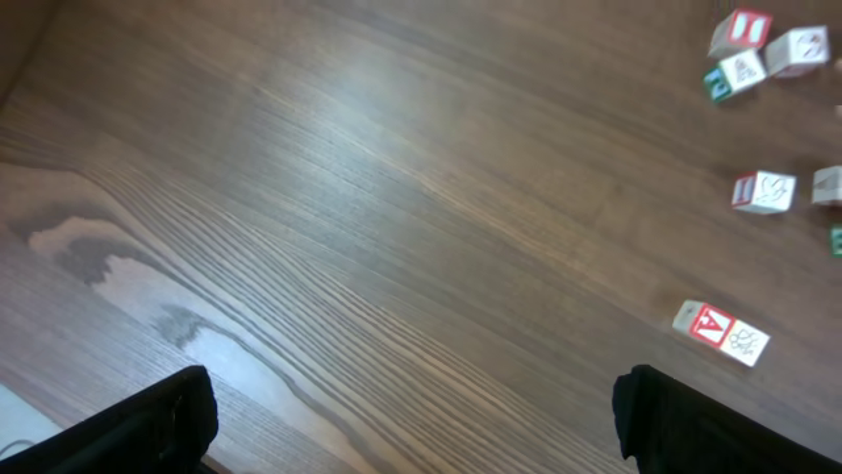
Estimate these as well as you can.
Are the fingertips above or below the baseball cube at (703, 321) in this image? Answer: Below.
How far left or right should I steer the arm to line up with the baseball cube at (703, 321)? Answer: Right: 9.5 inches.
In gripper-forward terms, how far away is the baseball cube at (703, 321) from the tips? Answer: Approx. 8.8 inches.
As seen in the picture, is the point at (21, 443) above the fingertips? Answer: No.
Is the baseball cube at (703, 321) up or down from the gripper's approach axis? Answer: Down.
